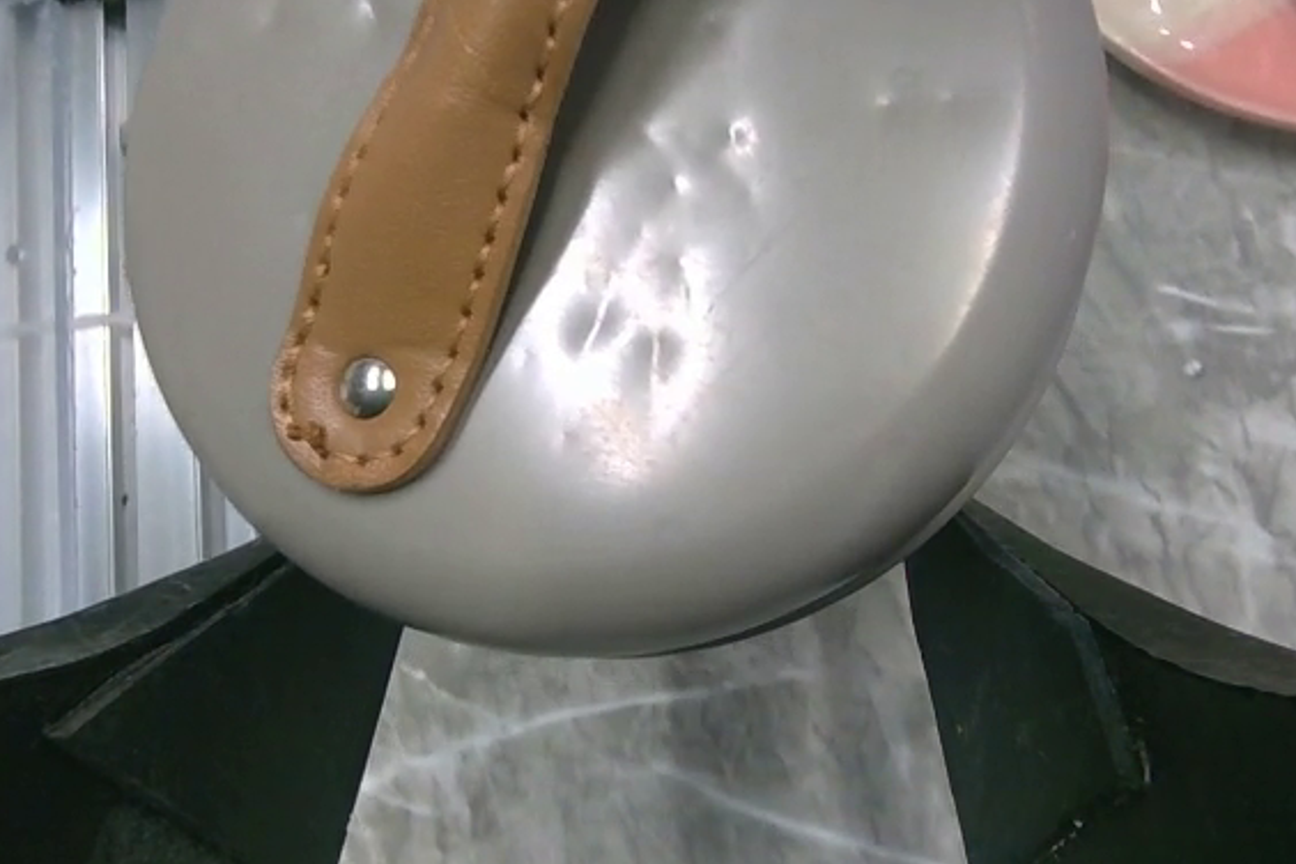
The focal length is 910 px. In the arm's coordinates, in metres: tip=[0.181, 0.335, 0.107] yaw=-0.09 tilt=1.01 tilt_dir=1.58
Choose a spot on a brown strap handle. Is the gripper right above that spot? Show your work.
Brown strap handle: at (428, 201)
Going straight down, the gripper lands at: (655, 493)
Error right in the picture ≈ -0.004 m
Error up in the picture ≈ 0.025 m
Picture right, in the arm's axes = (cos(yaw), sin(yaw)) = (cos(-0.09), sin(-0.09)) = (0.996, -0.090)
Picture up, in the arm's axes = (-sin(yaw), cos(yaw)) = (0.090, 0.996)
Move = error right × picture right + error up × picture up = -0.004 × (0.996, -0.090) + 0.025 × (0.090, 0.996) = (-0.002, 0.025) m
New position = tip + move = (0.181, 0.335) + (-0.002, 0.025) = (0.179, 0.360) m
Length of the move = √((-0.002)² + 0.025²) = 0.025 m
Lined up (within 0.02 m)? 0.025 ≥ 0.02, so no
